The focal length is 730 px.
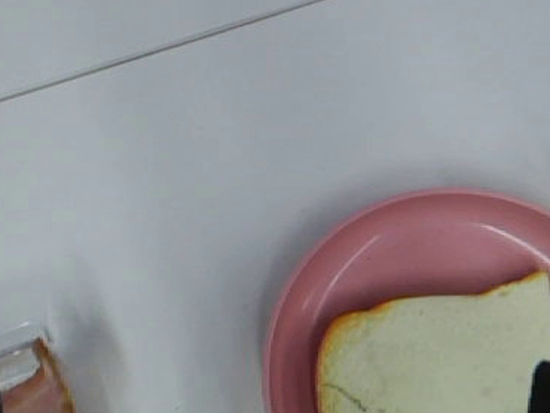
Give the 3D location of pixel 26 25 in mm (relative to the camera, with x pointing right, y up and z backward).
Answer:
(-151, 109, -446)

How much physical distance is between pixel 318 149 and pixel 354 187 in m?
0.031

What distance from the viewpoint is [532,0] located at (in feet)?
1.512

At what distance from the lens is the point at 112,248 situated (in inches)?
16.25

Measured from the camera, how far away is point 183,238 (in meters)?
0.415

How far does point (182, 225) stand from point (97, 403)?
107 millimetres

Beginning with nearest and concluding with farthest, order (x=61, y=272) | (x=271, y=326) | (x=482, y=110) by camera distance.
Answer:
(x=271, y=326) < (x=61, y=272) < (x=482, y=110)

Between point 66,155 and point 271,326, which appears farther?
point 66,155

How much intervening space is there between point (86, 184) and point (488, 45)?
25.4 cm

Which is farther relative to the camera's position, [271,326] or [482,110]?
[482,110]

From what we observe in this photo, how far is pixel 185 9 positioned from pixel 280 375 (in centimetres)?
22.8

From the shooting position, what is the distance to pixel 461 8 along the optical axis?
1.502 ft

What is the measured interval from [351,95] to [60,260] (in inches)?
7.67

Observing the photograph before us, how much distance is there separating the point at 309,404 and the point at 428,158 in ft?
0.520

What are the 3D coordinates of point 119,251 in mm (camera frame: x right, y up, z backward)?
(-88, -26, -412)

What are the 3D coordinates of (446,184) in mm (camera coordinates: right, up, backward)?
(100, 12, -429)

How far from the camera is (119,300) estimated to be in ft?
1.330

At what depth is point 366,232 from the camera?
1.328 ft

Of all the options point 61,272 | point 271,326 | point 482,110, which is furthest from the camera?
point 482,110

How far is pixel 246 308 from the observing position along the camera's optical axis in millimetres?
406

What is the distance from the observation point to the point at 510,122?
44.0 cm

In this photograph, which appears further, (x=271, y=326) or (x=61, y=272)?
(x=61, y=272)

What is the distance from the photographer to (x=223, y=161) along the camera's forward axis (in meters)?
0.428
